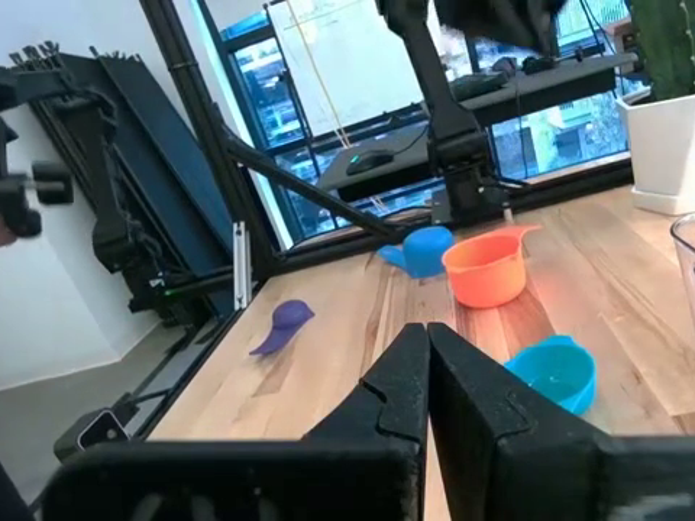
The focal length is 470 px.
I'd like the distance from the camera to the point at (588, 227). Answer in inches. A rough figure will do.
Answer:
Approximately 23 in.
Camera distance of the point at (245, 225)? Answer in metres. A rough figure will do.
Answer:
It's 0.79 m away.
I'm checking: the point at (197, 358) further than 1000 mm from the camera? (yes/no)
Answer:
no
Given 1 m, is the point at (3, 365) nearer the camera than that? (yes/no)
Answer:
no
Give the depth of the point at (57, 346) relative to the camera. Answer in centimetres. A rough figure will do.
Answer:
296 cm.
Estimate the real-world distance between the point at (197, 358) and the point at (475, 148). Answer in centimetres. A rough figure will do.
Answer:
Close to 49 cm.
